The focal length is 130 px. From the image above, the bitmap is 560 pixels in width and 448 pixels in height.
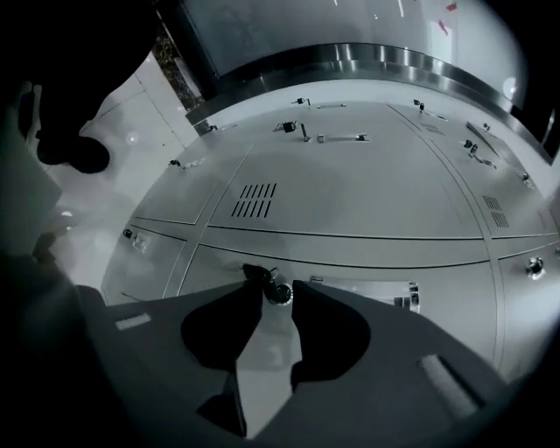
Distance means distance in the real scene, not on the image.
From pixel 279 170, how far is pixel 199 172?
0.815 feet

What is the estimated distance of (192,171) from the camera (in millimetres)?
350

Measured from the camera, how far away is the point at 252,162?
273 millimetres

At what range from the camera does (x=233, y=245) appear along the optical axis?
0.563ft

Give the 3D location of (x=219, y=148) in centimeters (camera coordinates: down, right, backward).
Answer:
(-24.7, -20.7, -38.8)

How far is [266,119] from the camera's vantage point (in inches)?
17.02

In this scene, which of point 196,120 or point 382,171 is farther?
point 196,120

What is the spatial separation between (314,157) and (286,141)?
107 mm

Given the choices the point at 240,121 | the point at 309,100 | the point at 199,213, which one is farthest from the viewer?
the point at 240,121

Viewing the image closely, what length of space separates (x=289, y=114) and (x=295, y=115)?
0.036 m

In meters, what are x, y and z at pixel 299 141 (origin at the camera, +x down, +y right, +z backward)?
(-0.185, 0.044, -0.275)

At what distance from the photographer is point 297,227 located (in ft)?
0.528

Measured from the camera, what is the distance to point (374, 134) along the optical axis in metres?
0.231

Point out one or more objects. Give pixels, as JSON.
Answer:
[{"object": "handle", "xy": [409, 296]}]

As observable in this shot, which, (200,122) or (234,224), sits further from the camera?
(200,122)

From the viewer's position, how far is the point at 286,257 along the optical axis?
14.4 centimetres

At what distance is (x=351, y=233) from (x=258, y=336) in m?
0.148

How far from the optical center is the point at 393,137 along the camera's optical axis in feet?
0.692
